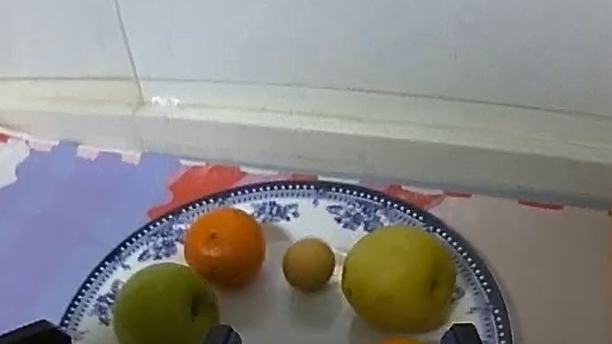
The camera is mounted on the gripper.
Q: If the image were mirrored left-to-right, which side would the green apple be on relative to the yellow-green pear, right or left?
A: right
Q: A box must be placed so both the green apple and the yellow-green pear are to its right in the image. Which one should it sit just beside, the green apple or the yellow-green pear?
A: the green apple
